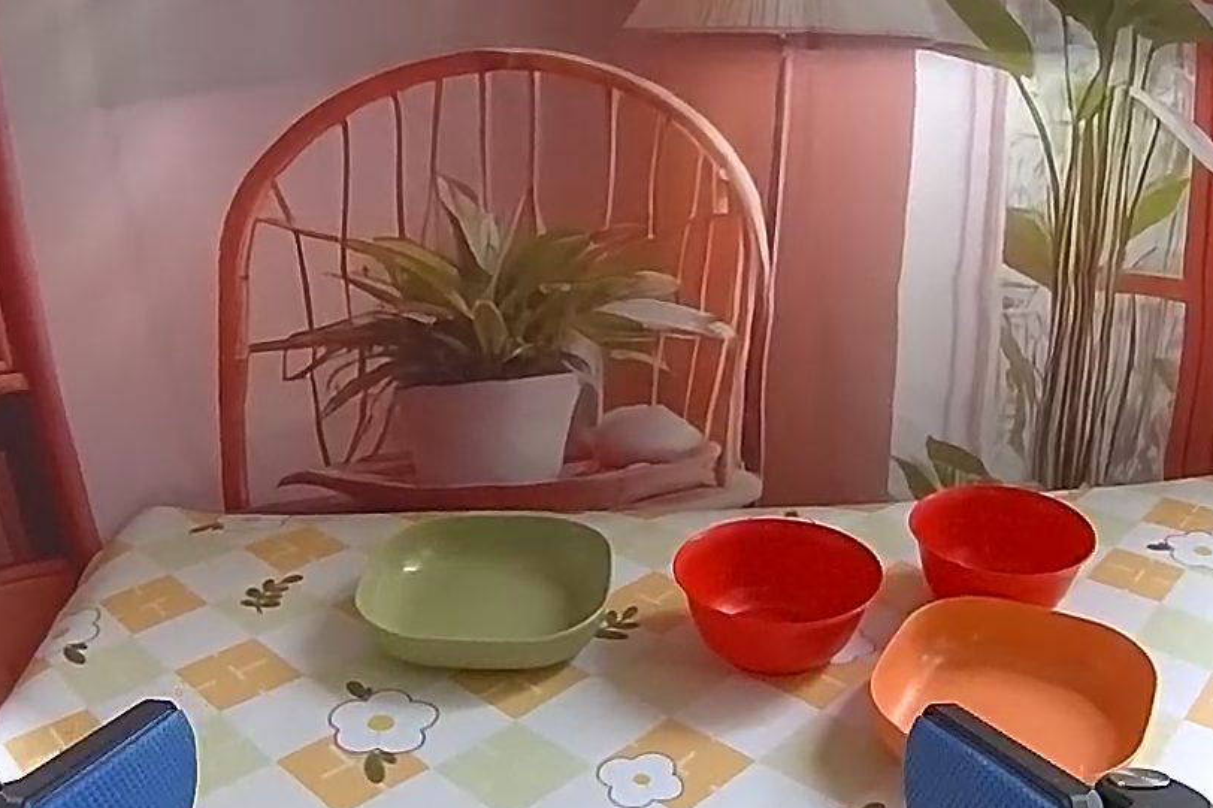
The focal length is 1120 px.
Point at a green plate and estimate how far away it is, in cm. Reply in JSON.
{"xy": [486, 586], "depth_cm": 71.2}
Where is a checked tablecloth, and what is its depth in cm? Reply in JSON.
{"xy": [419, 784], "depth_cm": 54.4}
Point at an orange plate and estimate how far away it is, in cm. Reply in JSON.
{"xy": [1016, 683], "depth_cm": 58.4}
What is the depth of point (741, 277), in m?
0.860
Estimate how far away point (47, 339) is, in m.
0.782
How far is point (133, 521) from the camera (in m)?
0.845
